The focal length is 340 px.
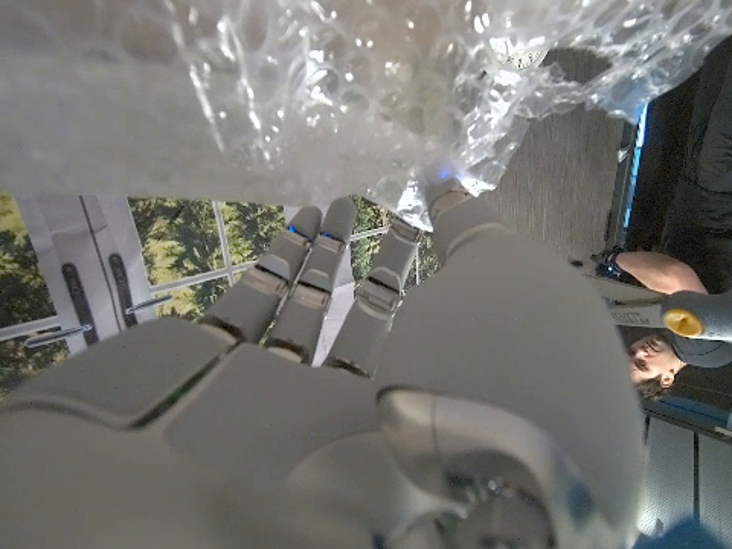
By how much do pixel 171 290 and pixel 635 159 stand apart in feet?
5.739

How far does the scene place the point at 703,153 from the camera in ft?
3.118

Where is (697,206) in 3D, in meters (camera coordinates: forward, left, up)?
(0.987, -1.045, 0.197)

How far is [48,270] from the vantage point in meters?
0.444

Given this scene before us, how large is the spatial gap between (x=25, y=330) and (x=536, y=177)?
1.903 m

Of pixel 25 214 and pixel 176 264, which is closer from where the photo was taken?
pixel 25 214

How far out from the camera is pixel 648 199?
139.6 centimetres

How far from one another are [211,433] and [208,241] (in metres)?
0.563

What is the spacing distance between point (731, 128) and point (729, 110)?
0.154ft

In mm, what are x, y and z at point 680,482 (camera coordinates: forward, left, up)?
(1343, -1378, -842)

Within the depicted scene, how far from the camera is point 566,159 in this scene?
1.603 meters

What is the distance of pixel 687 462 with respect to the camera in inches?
55.66

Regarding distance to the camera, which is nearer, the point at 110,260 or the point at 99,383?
the point at 99,383

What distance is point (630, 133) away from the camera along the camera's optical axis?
4.523ft

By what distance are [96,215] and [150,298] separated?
0.391 ft

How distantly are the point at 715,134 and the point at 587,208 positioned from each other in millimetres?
678

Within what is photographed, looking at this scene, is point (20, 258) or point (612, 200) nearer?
point (20, 258)

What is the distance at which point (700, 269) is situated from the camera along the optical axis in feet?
3.309

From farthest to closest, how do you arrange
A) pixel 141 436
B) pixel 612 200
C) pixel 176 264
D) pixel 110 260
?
pixel 612 200 → pixel 176 264 → pixel 110 260 → pixel 141 436

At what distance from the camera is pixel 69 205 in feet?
1.476

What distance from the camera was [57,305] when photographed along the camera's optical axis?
45.0 centimetres

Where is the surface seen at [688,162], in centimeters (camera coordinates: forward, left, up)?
(102.5, -104.9, 33.6)

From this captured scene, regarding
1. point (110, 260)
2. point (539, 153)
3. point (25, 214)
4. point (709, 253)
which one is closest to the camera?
point (25, 214)
